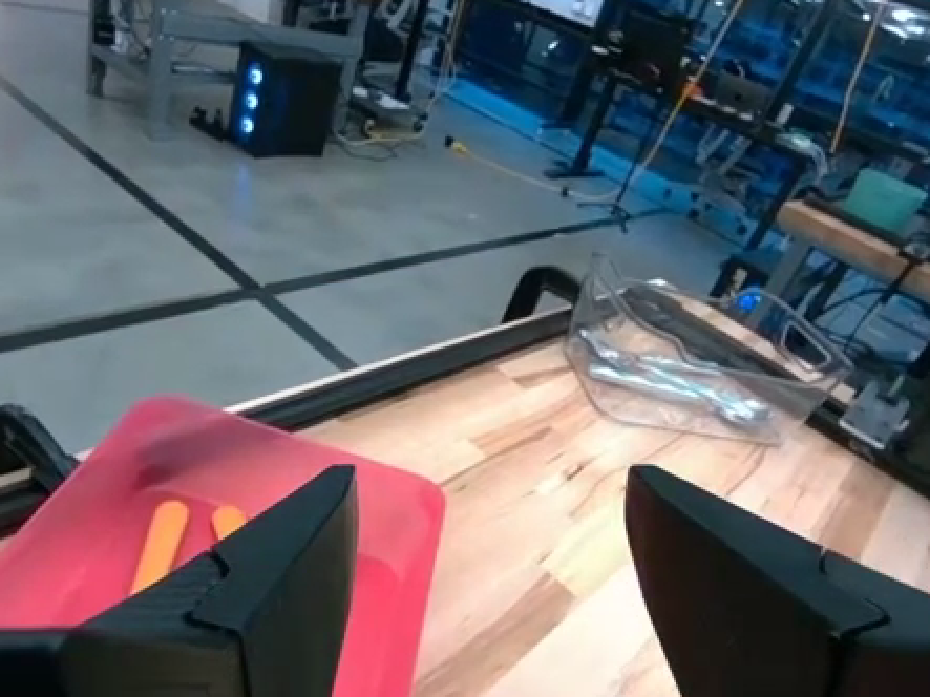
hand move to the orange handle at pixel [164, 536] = left by 162 mm, then down by 161 mm, then forward by 234 mm
